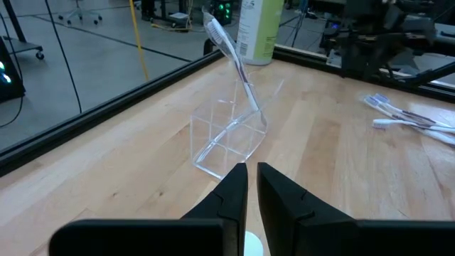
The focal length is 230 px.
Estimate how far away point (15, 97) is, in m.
1.95
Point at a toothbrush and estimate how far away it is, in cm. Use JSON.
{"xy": [382, 99], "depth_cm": 53.3}
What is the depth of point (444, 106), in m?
0.55
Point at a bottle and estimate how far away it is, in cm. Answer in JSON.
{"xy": [261, 11], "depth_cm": 56.9}
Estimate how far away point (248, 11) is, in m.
0.58
